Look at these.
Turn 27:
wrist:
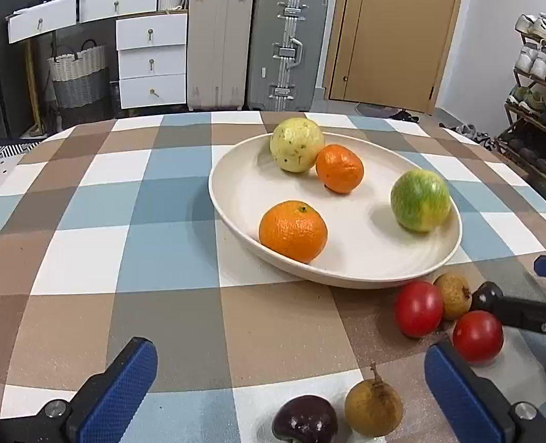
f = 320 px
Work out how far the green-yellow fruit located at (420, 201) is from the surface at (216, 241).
around 16.8 cm
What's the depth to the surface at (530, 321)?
around 14.5 cm
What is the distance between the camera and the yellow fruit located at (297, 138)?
around 30.1 cm
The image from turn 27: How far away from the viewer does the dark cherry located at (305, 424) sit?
around 12.2 cm
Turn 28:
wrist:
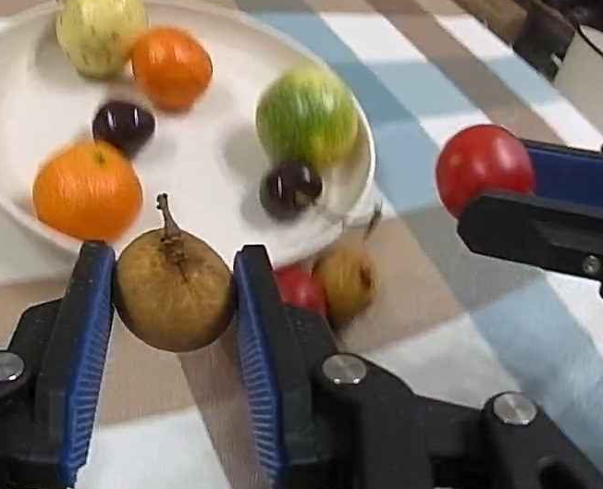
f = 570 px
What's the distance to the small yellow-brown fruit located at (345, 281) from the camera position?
around 24.6 cm
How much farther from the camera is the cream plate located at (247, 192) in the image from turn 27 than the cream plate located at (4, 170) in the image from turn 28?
4.9 cm
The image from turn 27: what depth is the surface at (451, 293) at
around 18.7 cm
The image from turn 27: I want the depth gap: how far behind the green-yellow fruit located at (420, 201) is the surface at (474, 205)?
around 8.0 cm
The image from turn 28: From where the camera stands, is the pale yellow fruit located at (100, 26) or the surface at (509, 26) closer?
the pale yellow fruit located at (100, 26)
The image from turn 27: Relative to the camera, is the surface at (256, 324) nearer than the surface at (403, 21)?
yes
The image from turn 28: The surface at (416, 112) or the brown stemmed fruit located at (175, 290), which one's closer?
the brown stemmed fruit located at (175, 290)
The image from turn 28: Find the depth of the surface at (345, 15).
around 48.0 cm
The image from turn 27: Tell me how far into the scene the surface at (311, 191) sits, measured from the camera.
around 30.5 cm
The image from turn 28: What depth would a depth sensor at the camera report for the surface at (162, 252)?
around 12.4 cm
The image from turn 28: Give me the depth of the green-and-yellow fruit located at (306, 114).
around 28.2 cm
